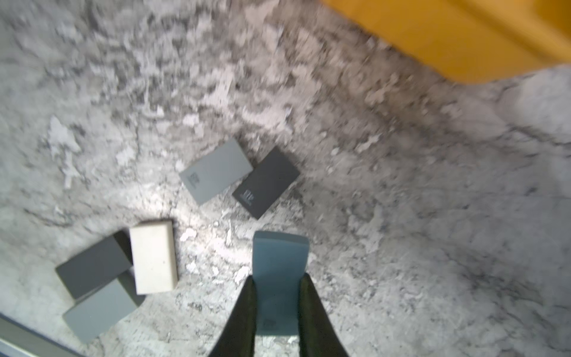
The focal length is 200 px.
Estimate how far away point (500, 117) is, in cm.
15.7
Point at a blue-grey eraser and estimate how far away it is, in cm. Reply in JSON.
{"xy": [279, 253], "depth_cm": 8.4}
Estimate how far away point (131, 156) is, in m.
0.14
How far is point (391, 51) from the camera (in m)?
0.15
